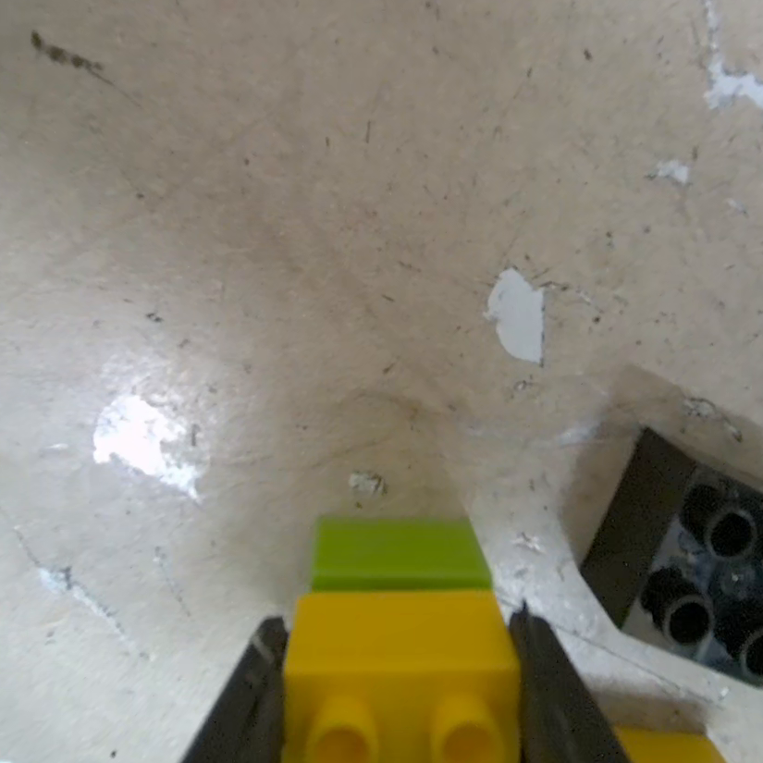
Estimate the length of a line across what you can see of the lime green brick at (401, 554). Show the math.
Physical span ≈ 3.1 cm
Opposite edges: (313, 554), (483, 554)
Span in the image = 483 - 313 = 170 px
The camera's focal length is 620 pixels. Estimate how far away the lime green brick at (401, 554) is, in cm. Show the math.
Depth = focal length * physical span / span in the image = 620 * 3.1 / 170 = 11.3 cm
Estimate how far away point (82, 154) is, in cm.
11.0
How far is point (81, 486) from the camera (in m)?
0.117
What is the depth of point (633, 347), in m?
0.124
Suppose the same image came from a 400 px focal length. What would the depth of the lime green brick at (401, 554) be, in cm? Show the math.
Depth = focal length * physical span / span in the image = 400 * 3.1 / 170 = 7.3 cm
